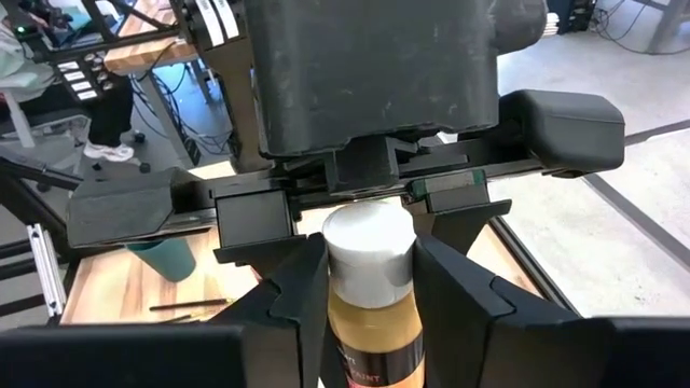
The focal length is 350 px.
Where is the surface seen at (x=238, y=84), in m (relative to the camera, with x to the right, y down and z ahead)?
(-0.133, -0.137, 0.443)

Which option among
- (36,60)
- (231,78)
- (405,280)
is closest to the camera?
(405,280)

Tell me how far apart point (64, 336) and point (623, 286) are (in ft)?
5.903

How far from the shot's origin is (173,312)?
549mm

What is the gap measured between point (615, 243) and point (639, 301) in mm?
280

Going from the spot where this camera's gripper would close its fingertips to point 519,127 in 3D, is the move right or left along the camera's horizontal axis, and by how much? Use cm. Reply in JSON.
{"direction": "right", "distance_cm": 5.0}

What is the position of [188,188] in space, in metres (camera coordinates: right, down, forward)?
(-0.051, -0.002, 0.116)

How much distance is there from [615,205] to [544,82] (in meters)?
1.230

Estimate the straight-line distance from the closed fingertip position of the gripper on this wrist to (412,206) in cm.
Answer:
3.4

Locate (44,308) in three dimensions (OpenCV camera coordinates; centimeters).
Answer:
(-49.7, 19.2, 57.7)

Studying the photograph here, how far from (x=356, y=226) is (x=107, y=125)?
198.7 cm

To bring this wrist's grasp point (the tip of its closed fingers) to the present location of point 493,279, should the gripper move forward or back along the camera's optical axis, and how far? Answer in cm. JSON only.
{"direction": "back", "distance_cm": 3.4}

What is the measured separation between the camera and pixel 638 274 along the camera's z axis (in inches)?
55.50

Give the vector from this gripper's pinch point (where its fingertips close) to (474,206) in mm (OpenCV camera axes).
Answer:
(35, -14, 12)

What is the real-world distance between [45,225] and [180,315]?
280mm

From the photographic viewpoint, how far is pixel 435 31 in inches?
2.45

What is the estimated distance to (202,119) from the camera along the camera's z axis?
7.586 ft

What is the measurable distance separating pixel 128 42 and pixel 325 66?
1.759 metres

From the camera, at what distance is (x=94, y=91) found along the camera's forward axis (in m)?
1.520

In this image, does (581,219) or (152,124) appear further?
(152,124)

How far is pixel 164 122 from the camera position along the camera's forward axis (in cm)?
154.5

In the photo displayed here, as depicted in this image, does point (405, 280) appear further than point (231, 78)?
No

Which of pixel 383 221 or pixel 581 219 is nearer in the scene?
pixel 383 221

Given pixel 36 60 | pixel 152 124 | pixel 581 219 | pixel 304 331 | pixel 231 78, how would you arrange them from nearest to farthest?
pixel 304 331
pixel 231 78
pixel 36 60
pixel 581 219
pixel 152 124

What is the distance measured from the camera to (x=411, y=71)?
64 millimetres

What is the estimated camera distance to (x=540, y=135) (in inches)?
4.46

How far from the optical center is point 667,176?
69.46 inches
